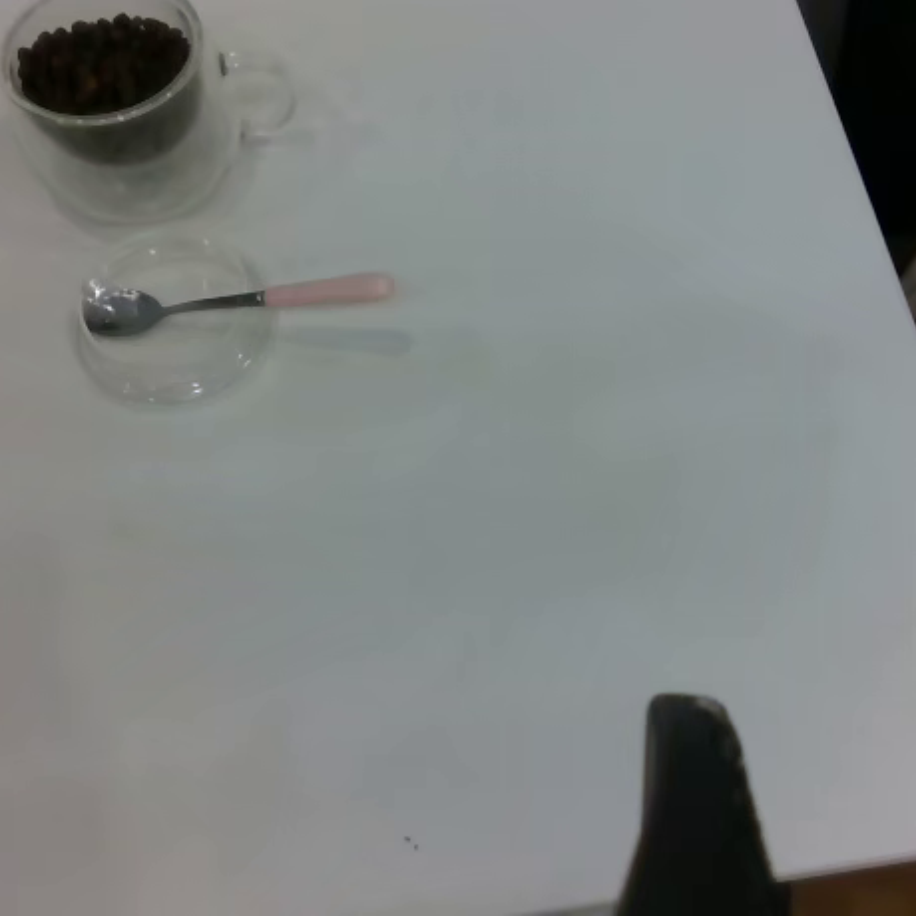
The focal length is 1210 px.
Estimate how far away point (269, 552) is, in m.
0.492
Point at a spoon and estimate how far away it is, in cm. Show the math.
Pixel: (112, 309)
Opposite edges: (84, 314), (390, 295)
Size in the image = sqrt((390 - 84)**2 + (314 - 295)**2) = 307 px
Actual size ~ 13.6 cm
Distance = focal length * actual size / size in the image = 1210 * 13.6 / 307 = 53.6 cm
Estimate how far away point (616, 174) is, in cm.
58.1
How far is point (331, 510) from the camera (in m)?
0.501
